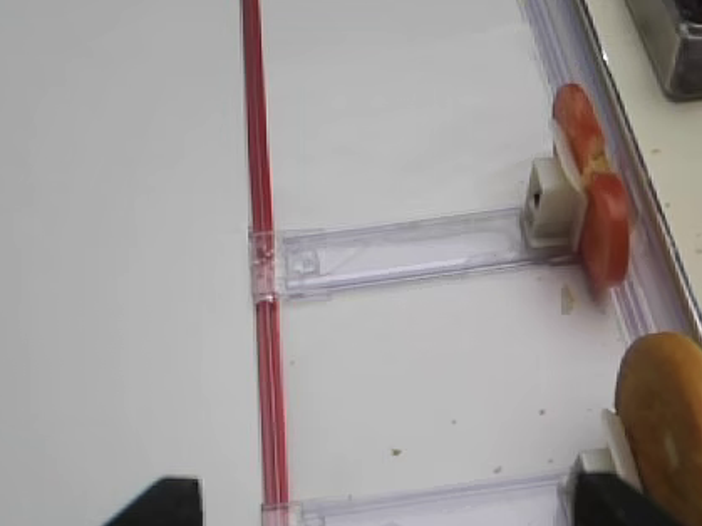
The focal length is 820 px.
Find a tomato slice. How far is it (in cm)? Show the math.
Location: (605, 230)
Edge pixels: (603, 173), (603, 290)
Span in the image = 290 − 173 = 117 px
Physical span ≈ 4.9 cm
Depth = focal length × physical span / span in the image = 820 × 4.9 / 117 = 34.3 cm
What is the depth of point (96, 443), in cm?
35.6
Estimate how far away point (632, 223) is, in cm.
38.9
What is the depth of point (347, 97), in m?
0.451
